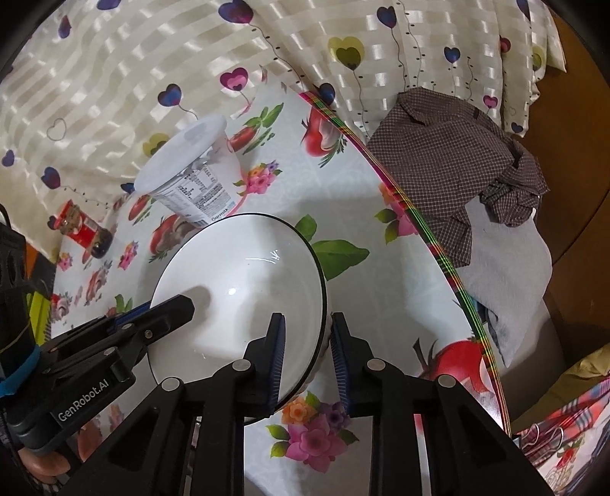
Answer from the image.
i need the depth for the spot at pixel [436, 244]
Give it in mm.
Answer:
approximately 142 millimeters
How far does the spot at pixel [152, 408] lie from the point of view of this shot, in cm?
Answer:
approximately 5.0 centimeters
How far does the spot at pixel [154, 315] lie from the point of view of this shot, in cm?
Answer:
approximately 11.4 centimeters
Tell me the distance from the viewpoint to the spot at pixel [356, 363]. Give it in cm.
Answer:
approximately 7.9 centimeters
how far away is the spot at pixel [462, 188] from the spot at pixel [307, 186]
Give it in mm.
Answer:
approximately 281 millimeters
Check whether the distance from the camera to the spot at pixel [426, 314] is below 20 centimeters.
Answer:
yes
